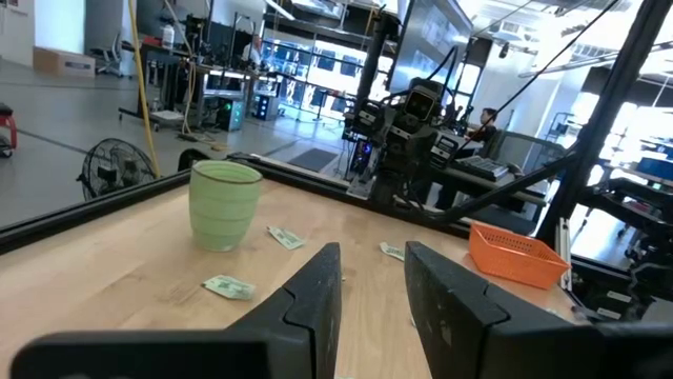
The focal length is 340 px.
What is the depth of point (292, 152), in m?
4.767
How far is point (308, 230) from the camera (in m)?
0.584
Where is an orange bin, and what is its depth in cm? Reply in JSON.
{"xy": [515, 257], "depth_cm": 57.7}
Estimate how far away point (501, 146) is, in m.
2.786
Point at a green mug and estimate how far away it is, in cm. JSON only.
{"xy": [225, 183], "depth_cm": 40.3}
